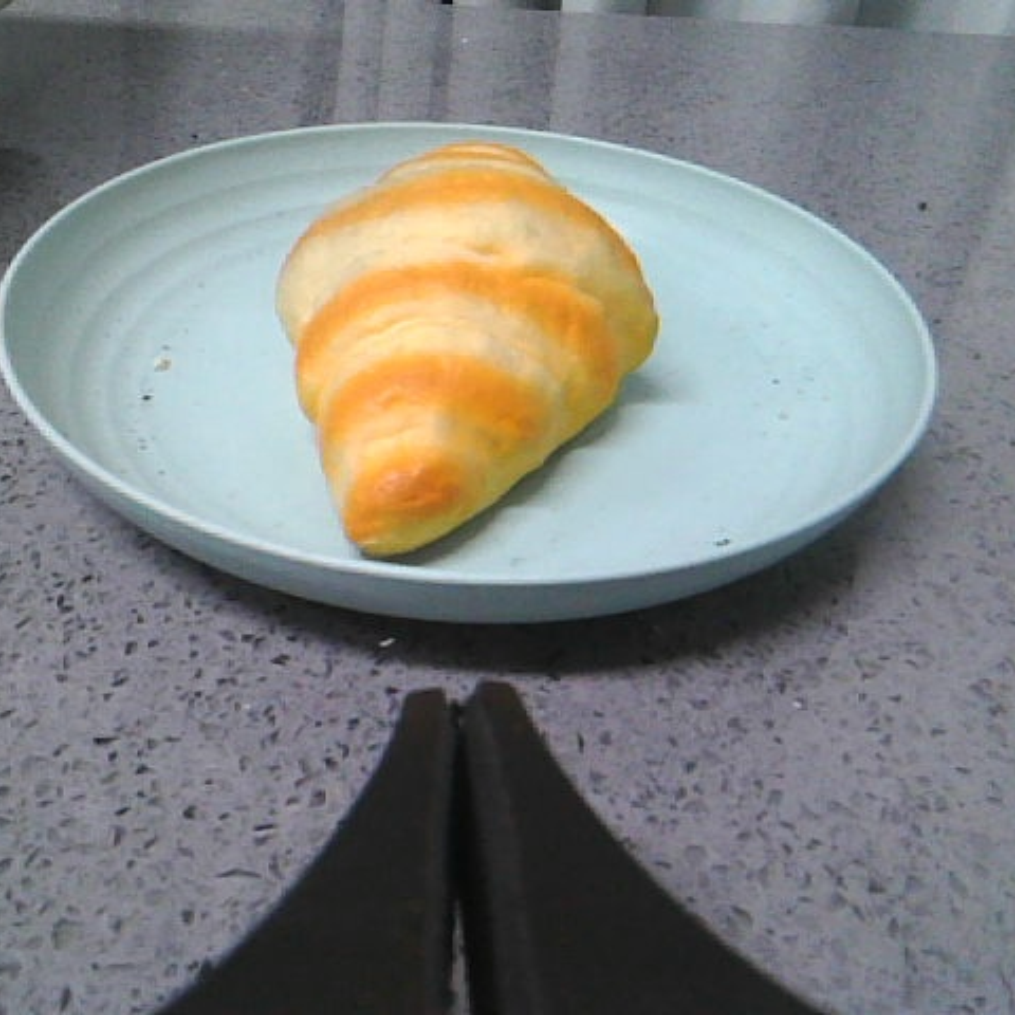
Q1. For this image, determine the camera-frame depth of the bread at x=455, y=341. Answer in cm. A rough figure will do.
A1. 20 cm

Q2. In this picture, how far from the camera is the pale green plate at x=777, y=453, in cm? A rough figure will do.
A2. 23 cm

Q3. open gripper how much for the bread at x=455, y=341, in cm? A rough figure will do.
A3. 8 cm

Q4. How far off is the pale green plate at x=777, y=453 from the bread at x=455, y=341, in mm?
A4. 81 mm

